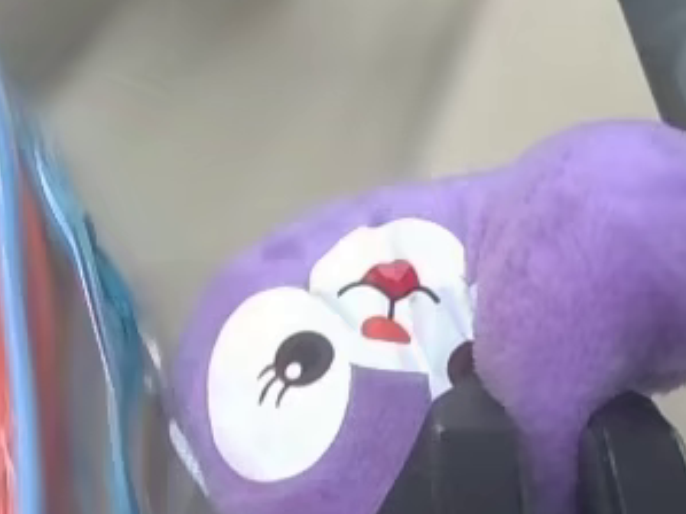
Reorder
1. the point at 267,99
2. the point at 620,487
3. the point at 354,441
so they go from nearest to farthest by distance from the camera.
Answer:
the point at 620,487, the point at 354,441, the point at 267,99

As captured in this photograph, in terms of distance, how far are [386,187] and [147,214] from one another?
0.167ft

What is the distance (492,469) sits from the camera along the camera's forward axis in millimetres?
68

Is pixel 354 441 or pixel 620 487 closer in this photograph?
pixel 620 487

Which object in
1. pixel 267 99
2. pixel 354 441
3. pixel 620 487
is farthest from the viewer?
pixel 267 99

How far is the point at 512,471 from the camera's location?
0.067m

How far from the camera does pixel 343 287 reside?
0.123 meters

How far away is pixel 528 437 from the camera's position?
0.076 m

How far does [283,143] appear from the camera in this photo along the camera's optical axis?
207 millimetres

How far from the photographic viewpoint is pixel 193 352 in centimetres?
13.2

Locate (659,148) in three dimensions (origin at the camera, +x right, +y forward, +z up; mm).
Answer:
(31, 88, 11)

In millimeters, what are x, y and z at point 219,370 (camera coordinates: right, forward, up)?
(-17, 126, -16)

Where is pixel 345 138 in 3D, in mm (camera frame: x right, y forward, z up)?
(1, 210, 26)

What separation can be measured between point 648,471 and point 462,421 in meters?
0.016

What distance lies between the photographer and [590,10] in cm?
23.5

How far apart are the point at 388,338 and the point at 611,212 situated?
39mm

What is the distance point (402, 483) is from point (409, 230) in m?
0.058

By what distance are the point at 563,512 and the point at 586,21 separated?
0.185 meters

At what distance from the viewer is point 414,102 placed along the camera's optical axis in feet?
0.710

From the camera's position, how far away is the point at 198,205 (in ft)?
0.645

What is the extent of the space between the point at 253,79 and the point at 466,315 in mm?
124
